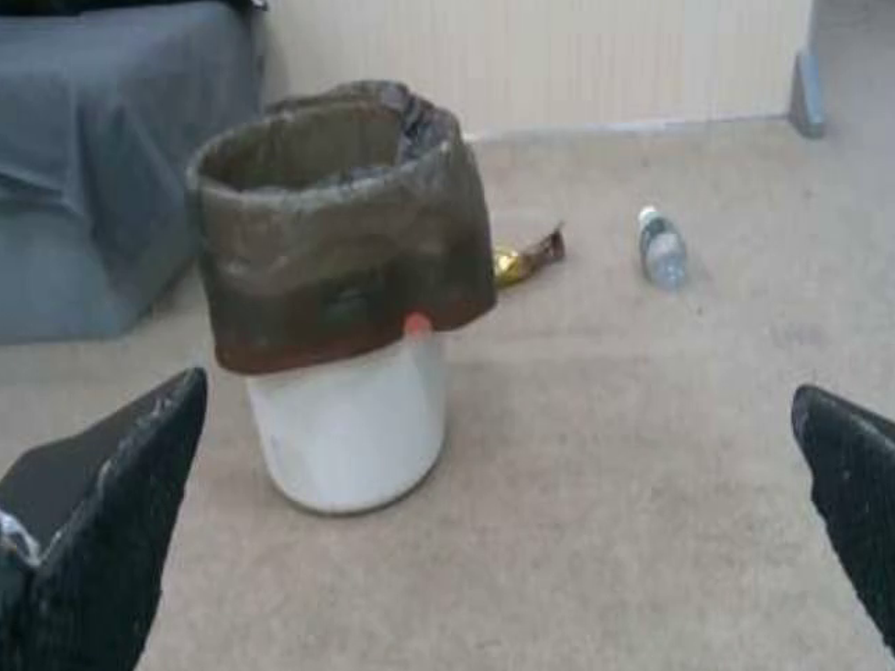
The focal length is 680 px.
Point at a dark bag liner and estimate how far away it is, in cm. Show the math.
Pixel: (341, 203)
Endpoints: (200, 249), (483, 197)
Size in pixels = √((483 - 200)² + (249 - 197)²) = 288 px
Physical size ≈ 25.5 cm
Distance from the camera = focal length · physical size / size in pixels = 680 · 25.5 / 288 = 60.2 cm
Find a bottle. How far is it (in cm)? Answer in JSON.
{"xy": [661, 242], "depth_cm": 96.0}
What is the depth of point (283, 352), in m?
0.59
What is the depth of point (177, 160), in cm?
107.0
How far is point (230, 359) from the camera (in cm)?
60.7
